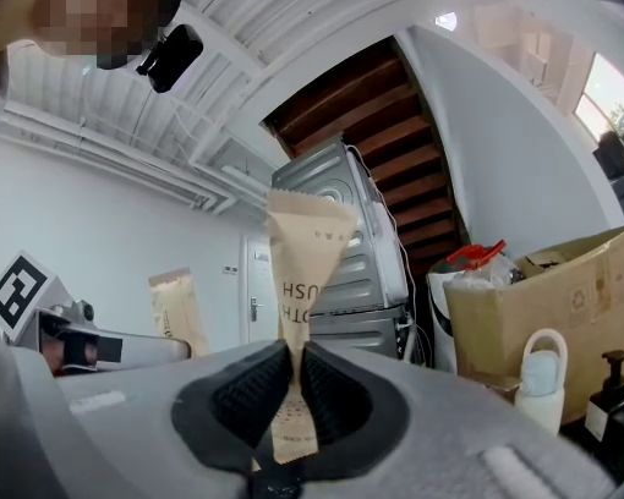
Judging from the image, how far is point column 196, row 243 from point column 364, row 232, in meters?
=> 2.045
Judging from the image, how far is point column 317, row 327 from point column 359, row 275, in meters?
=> 0.261
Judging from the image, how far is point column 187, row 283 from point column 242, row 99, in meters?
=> 1.571
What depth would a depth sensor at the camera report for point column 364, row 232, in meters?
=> 0.690
